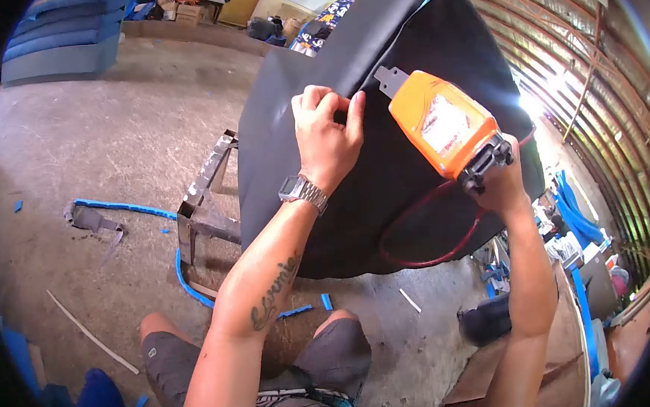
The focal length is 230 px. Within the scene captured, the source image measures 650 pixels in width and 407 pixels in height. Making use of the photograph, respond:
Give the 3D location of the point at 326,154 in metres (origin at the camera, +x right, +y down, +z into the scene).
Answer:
(0.002, -0.053, 0.244)

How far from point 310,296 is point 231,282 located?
32.75 inches

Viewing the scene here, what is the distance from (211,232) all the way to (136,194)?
619 millimetres

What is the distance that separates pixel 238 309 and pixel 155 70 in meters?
2.81

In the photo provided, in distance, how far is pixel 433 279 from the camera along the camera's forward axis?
1.53 m

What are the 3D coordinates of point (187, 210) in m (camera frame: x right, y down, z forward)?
(-0.395, 0.022, 0.573)

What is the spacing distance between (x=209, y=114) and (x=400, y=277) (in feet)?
5.90

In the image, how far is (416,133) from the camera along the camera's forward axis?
0.526ft

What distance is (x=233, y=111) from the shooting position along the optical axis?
1676 mm

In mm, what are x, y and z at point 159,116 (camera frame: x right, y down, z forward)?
(-1147, -587, 1192)

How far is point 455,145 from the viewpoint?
0.13m

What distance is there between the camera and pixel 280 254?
9.65 inches

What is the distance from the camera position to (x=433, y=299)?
1.38 meters

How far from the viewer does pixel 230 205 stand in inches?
43.09

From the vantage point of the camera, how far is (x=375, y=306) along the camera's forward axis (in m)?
1.11

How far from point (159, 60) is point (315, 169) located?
310.5 centimetres

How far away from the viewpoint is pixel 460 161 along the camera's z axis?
13.3 centimetres
